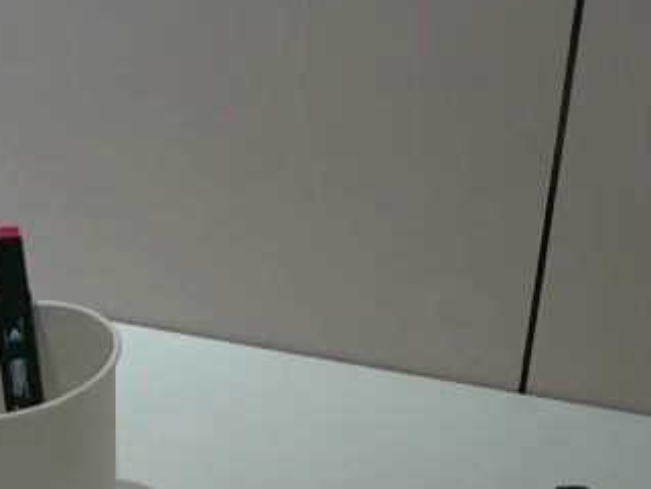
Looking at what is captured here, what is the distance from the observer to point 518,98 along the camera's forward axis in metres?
0.43

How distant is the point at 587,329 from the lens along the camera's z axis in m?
0.47

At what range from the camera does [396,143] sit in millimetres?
459

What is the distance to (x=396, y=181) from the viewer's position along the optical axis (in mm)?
469

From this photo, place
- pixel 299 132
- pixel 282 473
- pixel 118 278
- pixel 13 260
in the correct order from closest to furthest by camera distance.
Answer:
pixel 13 260 < pixel 282 473 < pixel 299 132 < pixel 118 278

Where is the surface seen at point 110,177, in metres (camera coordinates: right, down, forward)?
(-0.139, -0.043, 0.529)

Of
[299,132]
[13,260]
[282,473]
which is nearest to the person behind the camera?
[13,260]

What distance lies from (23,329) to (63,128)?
0.22m

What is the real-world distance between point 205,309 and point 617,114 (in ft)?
0.96

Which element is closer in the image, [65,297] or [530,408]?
[530,408]

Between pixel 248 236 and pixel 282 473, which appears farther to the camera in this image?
pixel 248 236

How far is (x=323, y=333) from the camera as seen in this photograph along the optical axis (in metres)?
0.53

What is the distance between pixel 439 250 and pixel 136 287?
0.704ft

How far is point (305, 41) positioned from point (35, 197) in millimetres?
225

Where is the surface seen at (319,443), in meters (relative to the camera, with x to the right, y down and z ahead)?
(-0.003, 0.114, 0.452)

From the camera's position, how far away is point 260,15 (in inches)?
17.88

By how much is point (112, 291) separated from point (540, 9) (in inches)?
13.33

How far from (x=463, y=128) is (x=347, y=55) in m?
0.08

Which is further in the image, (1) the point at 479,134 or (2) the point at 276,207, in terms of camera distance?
(2) the point at 276,207

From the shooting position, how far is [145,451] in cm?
44.6

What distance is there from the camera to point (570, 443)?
0.45 meters

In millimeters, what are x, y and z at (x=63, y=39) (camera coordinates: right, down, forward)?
(-158, -124, 498)

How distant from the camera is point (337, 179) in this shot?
0.48 meters
